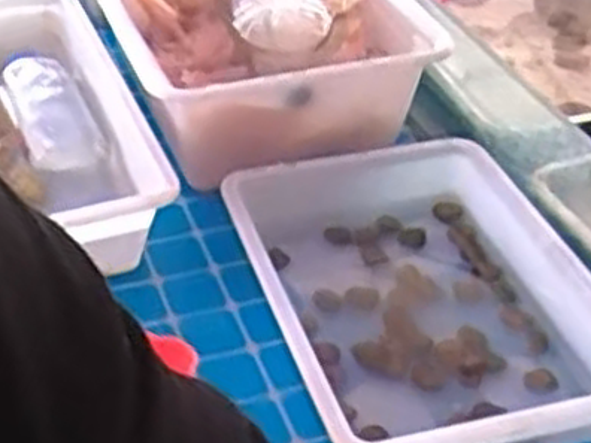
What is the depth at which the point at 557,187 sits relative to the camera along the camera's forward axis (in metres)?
0.971

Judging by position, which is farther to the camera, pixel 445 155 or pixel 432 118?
pixel 432 118

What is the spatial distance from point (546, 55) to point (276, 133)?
0.400 meters

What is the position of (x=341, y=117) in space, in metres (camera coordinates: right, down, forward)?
(0.046, -0.105, 1.071)

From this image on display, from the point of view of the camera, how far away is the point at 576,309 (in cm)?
86.5

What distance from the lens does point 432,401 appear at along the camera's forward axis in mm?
817

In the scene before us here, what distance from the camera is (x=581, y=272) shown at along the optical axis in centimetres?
86.9

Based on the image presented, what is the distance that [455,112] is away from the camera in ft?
3.719

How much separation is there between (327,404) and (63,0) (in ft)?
2.125

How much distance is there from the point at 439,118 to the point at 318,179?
22.7 cm

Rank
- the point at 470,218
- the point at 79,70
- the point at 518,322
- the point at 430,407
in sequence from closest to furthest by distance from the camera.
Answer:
the point at 430,407, the point at 518,322, the point at 470,218, the point at 79,70

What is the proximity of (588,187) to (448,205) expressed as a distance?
136 millimetres

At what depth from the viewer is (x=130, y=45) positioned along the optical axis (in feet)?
3.328

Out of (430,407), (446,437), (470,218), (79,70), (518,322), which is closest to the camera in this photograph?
(446,437)

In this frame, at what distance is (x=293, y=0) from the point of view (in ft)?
3.537

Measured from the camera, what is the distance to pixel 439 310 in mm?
889

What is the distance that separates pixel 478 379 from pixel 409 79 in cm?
34.3

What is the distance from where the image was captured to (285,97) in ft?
3.263

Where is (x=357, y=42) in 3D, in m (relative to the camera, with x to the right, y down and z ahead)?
(0.060, -0.175, 1.035)

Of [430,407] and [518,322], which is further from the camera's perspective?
[518,322]

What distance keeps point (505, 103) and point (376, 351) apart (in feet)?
1.118

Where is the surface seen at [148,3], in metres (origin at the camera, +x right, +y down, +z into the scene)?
(-0.154, -0.228, 1.098)

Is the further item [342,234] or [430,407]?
[342,234]
